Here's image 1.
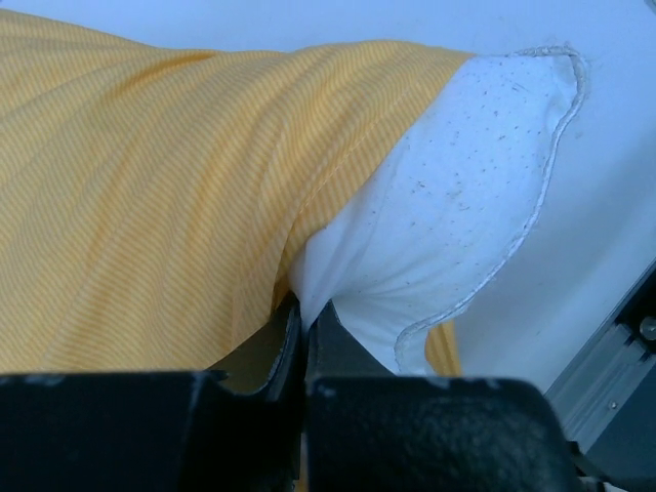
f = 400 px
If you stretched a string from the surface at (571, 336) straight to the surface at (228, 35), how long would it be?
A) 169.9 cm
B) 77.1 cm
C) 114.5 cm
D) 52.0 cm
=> D)
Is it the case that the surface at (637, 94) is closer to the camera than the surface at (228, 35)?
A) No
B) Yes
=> A)
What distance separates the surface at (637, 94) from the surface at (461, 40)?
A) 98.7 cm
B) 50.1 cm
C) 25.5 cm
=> C)
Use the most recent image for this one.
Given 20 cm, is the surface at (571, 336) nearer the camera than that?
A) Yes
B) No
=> B)
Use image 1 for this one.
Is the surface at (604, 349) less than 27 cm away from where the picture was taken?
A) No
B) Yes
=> A)
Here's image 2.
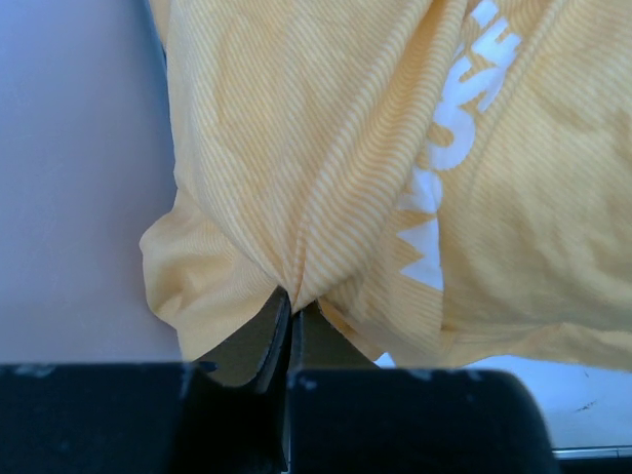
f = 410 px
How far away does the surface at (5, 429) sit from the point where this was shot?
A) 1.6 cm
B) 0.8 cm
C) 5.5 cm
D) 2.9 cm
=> D)
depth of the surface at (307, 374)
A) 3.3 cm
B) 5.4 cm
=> A)
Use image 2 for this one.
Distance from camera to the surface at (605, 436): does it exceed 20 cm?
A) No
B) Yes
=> B)
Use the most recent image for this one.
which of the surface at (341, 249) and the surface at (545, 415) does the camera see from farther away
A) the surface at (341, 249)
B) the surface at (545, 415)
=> B)
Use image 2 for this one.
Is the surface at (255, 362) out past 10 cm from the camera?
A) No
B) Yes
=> A)
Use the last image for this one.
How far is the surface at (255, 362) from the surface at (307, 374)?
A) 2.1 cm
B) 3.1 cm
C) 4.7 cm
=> C)
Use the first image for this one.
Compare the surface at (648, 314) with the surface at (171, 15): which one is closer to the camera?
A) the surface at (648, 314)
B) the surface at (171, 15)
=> B)
